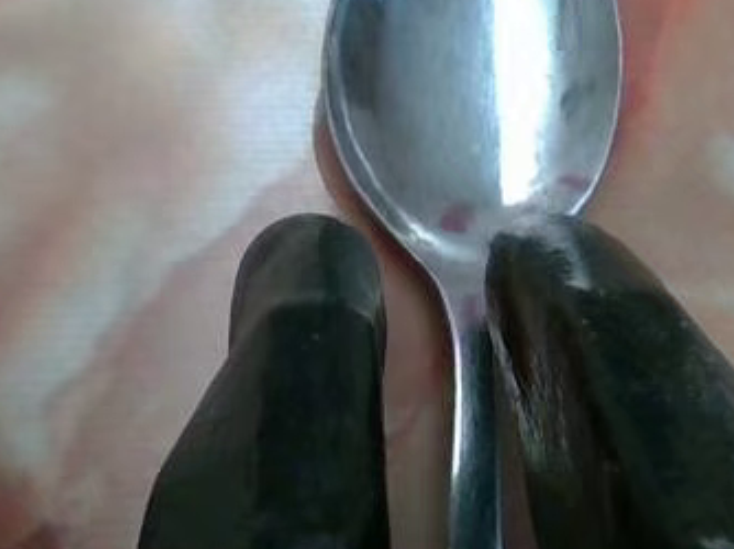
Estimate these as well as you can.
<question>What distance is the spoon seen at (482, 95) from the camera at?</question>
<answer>about 12.8 cm</answer>
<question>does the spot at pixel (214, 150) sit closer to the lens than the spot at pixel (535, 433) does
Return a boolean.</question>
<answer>false</answer>
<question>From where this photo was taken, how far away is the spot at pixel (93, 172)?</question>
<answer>about 11.6 cm</answer>
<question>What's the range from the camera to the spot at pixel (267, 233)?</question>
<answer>about 11.0 cm</answer>
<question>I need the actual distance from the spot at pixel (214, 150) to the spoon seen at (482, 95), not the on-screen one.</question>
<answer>about 4.0 cm</answer>
